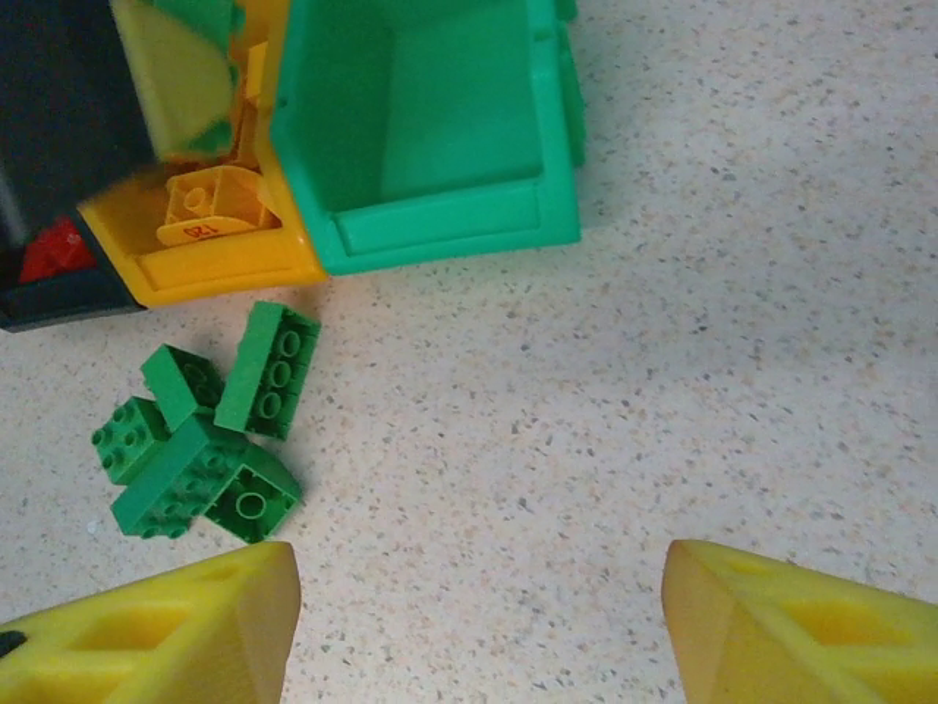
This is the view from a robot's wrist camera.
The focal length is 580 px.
(1) After a vertical flip (top swapped with bottom), which half of the image would the small green brick at (279, 343) be in, right or left?
(1) right
(2) left
Solution: (2) left
(2) Someone sees this photo directly on a screen. Which half, left or right, should they look at to find the small green brick at (279, 343)?
(1) right
(2) left
Solution: (2) left
